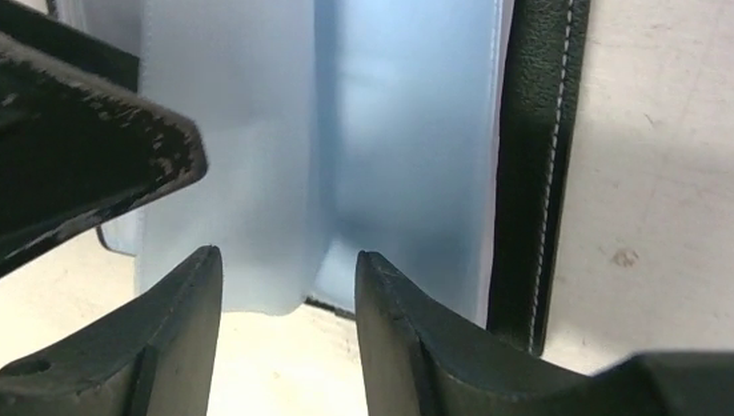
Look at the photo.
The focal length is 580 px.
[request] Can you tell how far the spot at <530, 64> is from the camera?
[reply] The scene depth at the spot at <530, 64> is 13.0 centimetres.
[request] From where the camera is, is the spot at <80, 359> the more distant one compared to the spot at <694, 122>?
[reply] nope
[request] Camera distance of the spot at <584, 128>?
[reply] The spot at <584, 128> sits 13.3 centimetres from the camera.
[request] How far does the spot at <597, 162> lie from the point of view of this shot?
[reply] The depth of the spot at <597, 162> is 13.5 centimetres.
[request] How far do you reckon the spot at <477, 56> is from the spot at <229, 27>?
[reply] The Euclidean distance from the spot at <477, 56> to the spot at <229, 27> measures 5.9 centimetres.
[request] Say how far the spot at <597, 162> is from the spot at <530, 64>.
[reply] A string stretched from the spot at <597, 162> to the spot at <530, 64> would measure 2.7 centimetres.
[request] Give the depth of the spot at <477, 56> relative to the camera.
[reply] The distance between the lens and the spot at <477, 56> is 12.7 centimetres.
